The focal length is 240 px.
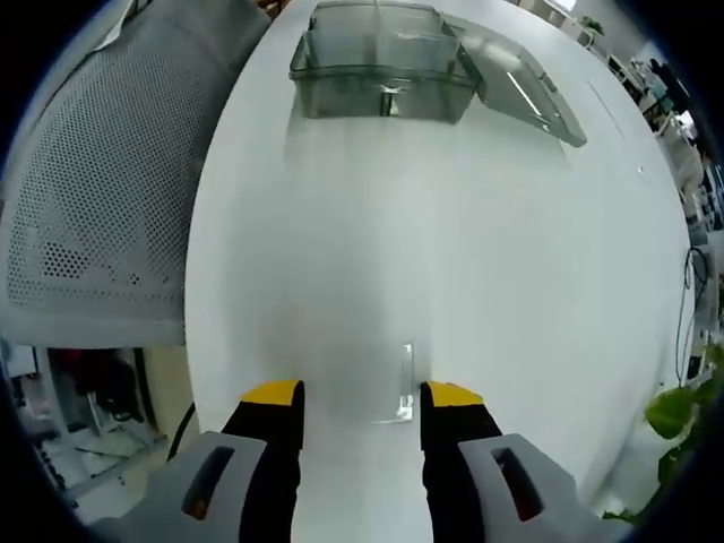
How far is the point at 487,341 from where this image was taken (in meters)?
0.12

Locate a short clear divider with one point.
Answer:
(397, 385)

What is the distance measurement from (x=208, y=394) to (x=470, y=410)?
5.87 inches

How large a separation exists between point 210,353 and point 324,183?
0.12m

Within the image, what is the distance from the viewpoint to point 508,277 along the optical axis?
12.7 centimetres

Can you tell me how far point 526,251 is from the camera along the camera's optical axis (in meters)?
0.13

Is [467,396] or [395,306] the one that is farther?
[395,306]

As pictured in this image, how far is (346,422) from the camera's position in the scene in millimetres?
117

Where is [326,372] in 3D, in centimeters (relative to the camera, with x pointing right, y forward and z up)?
(-2.0, 12.1, -5.1)

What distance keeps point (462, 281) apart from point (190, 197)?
0.20 metres

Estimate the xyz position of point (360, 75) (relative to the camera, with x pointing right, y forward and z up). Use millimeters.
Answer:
(-2, 96, 109)

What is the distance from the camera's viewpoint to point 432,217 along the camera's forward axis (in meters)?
0.13

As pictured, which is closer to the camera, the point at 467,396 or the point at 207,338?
the point at 467,396

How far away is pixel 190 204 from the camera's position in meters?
0.14

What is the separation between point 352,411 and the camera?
11.8cm

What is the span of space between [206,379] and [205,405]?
2.1 centimetres

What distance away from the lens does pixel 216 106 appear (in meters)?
0.15
